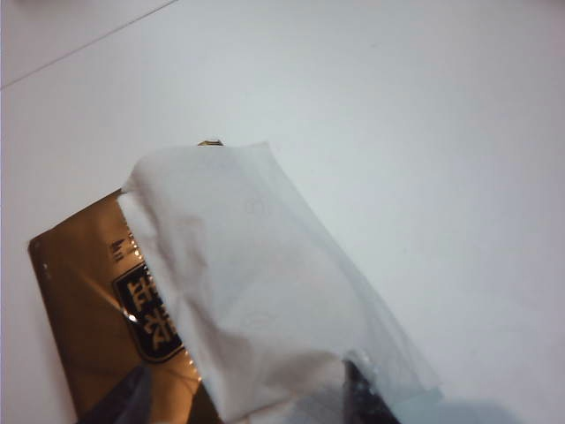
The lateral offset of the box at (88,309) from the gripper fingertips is 7 cm left.
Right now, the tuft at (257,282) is 4 cm from the gripper tips.
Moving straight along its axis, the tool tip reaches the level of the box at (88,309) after 4 cm.
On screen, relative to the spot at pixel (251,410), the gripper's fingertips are higher.
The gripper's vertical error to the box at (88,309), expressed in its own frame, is 3 cm down.
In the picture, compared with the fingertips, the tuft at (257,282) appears higher.
